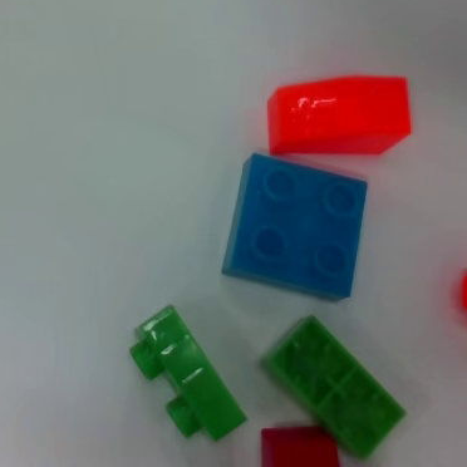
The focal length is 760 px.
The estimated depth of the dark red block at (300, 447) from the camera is 18 cm.
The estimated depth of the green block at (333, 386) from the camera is 18 cm.
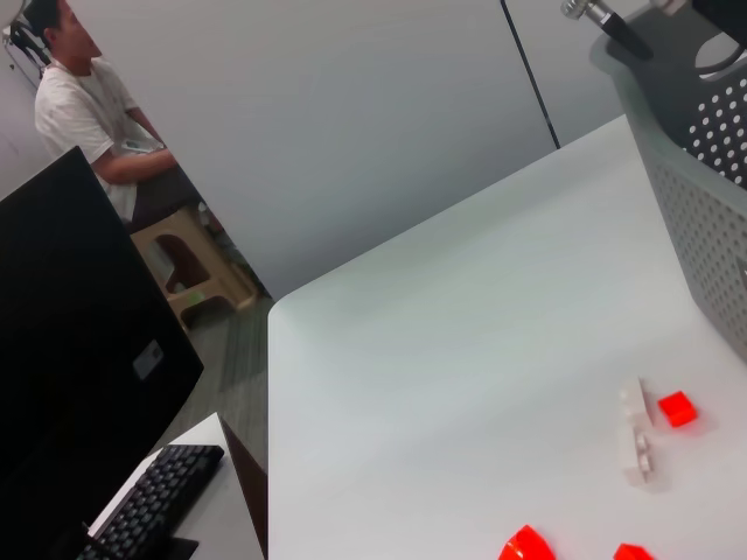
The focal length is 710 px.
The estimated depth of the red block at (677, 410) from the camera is 41 cm.
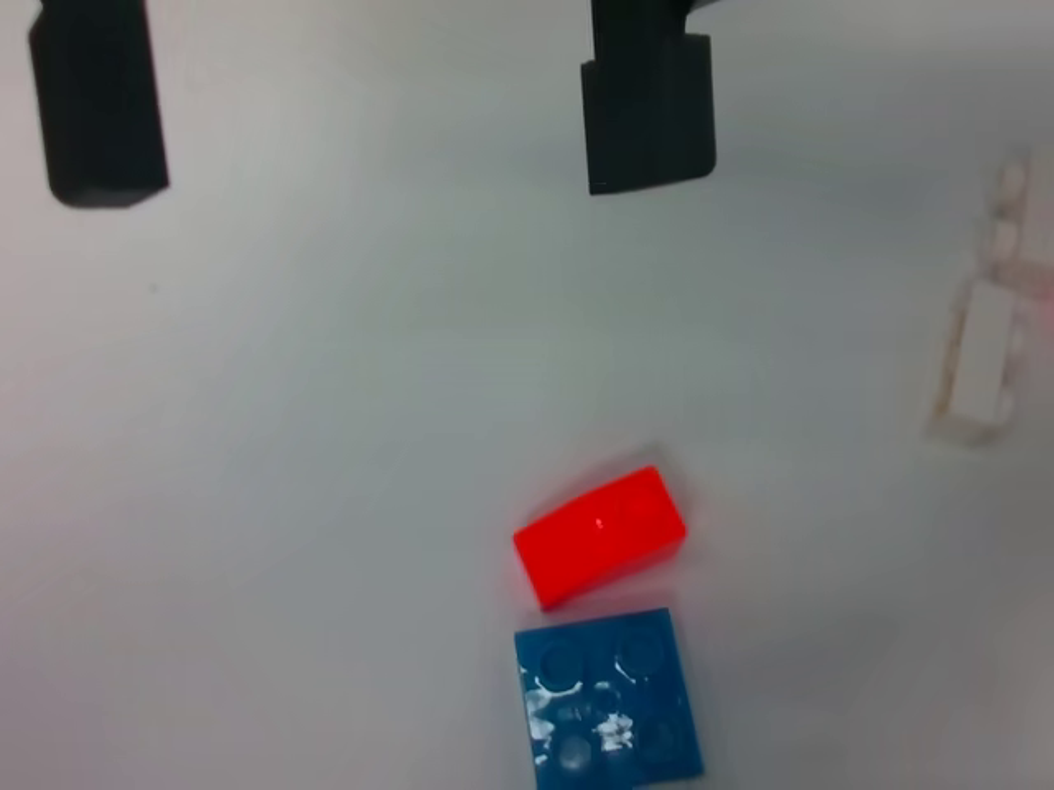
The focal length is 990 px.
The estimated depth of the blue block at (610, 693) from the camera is 19 cm.
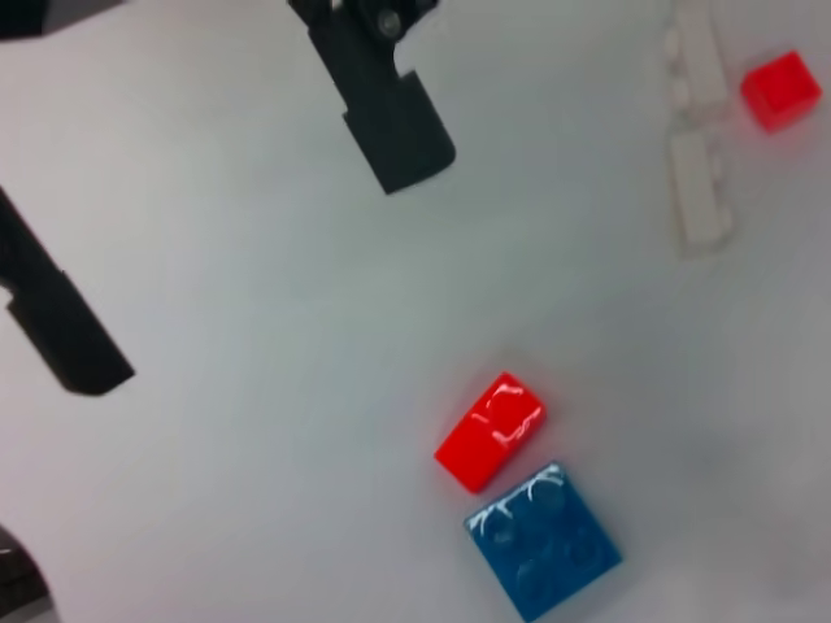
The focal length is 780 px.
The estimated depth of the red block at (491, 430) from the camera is 21 cm.
